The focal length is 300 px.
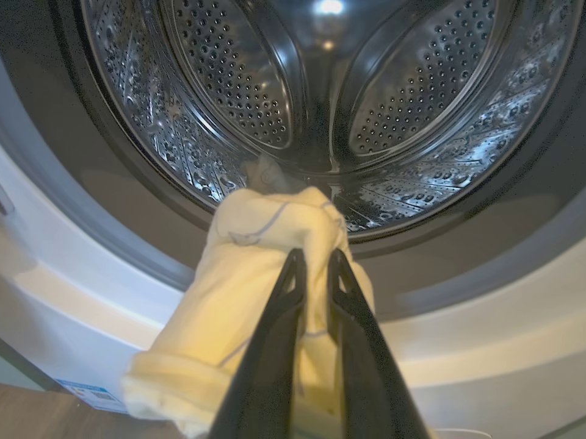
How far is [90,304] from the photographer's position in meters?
0.254

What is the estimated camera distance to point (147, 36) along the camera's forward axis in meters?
0.415

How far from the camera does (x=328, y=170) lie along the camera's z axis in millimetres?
546

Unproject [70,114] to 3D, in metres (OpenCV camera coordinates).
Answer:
(-0.124, -0.058, 0.171)

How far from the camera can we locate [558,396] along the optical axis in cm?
24.9

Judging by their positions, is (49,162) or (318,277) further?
(49,162)

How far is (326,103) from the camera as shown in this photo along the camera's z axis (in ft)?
1.578

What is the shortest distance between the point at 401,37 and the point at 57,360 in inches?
23.01

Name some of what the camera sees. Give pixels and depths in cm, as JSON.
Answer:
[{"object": "clothes", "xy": [243, 293], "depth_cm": 10.2}]

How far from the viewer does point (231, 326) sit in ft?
0.327

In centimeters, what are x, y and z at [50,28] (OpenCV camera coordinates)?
(-12.3, -9.7, 15.1)

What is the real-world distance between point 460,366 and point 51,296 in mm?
333

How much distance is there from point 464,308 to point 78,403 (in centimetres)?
58.7

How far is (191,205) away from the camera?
251 mm

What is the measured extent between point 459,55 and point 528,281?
1.167 ft

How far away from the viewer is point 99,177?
18.9cm

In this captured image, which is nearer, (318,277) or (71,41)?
(318,277)

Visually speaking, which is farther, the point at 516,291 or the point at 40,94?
the point at 516,291
